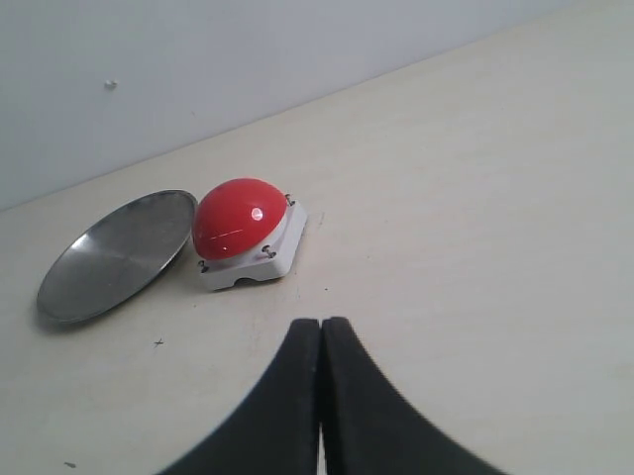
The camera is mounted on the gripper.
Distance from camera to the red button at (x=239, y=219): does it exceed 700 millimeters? No.
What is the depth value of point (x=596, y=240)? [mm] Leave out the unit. 319
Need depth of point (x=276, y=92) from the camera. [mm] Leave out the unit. 690
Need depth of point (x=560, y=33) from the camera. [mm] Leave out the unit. 544
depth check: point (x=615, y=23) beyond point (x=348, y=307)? Yes.
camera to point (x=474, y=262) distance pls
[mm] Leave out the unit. 348
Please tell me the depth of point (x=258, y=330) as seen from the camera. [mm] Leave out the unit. 387
